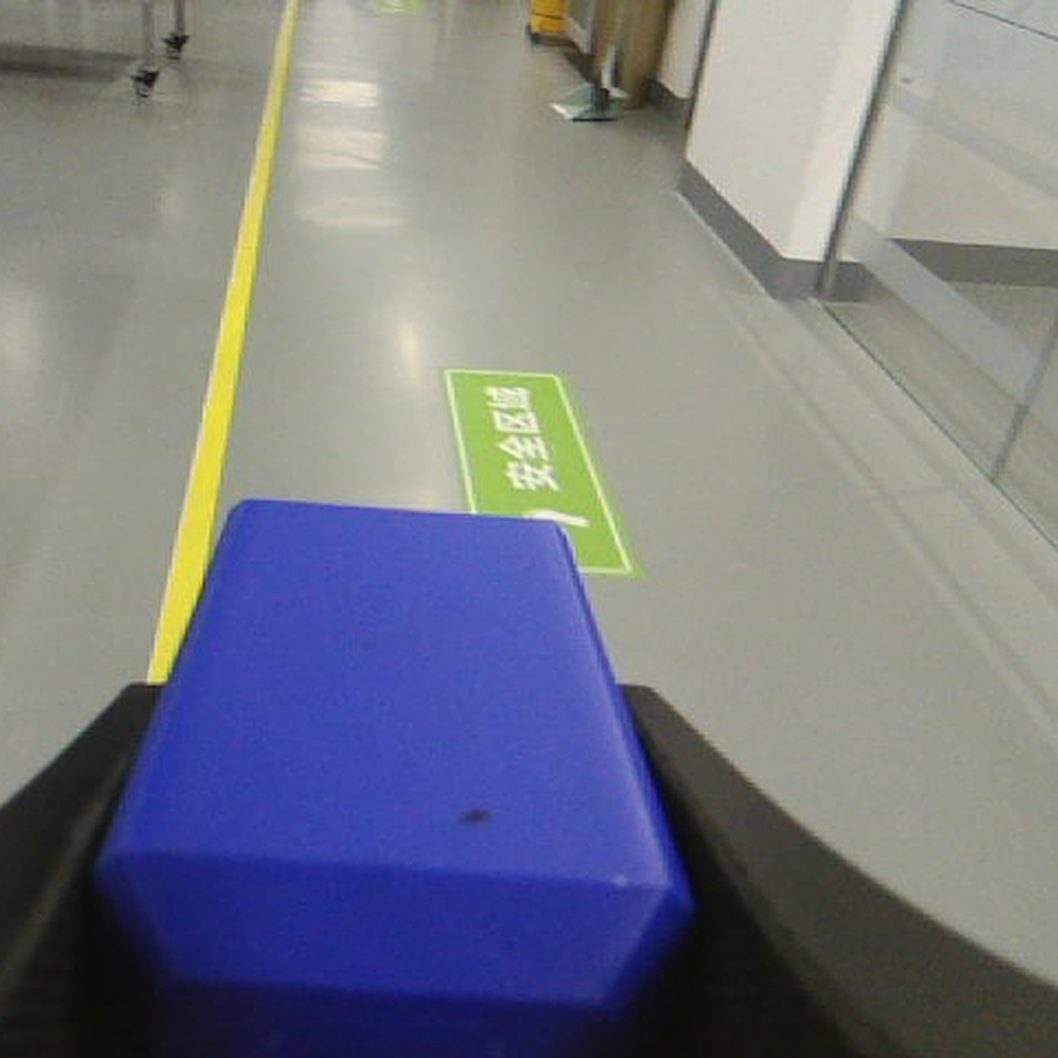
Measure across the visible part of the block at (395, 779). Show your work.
Real span: about 4.6 cm
Edge pixels: (131, 779), (649, 779)
Span in the image = 649 - 131 = 518 px
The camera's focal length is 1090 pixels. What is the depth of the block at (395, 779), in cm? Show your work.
Depth = focal length * real span / span in the image = 1090 * 4.6 / 518 = 9.7 cm
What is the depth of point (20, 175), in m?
3.317
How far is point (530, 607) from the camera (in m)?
0.128
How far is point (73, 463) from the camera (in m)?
1.995
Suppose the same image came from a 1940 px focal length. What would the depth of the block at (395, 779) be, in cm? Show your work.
Depth = focal length * real span / span in the image = 1940 * 4.6 / 518 = 17.2 cm
